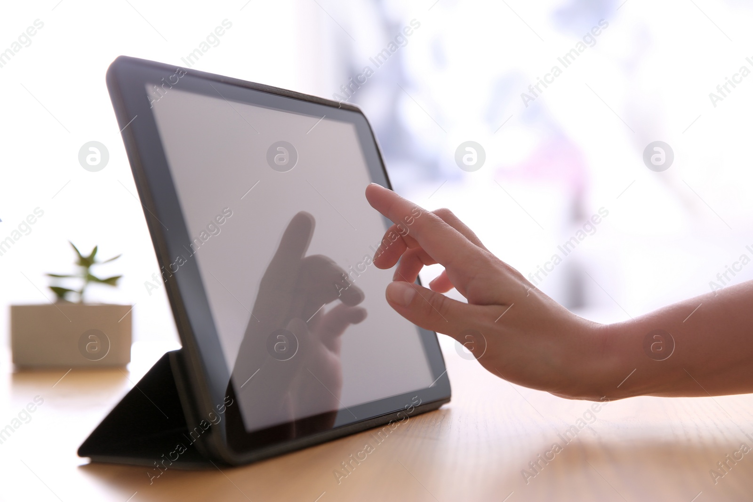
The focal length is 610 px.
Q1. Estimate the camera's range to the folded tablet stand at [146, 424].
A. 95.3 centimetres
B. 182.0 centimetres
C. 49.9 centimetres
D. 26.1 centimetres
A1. D

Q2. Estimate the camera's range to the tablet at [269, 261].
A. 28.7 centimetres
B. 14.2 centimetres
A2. A

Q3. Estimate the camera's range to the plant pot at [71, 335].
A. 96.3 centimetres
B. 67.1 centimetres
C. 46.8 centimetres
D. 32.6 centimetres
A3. C

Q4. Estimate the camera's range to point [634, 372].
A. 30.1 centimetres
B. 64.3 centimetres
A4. A

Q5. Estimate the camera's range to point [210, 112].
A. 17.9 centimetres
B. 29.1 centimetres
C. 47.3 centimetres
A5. B

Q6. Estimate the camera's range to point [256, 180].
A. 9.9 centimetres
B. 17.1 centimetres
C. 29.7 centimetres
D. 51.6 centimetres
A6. C

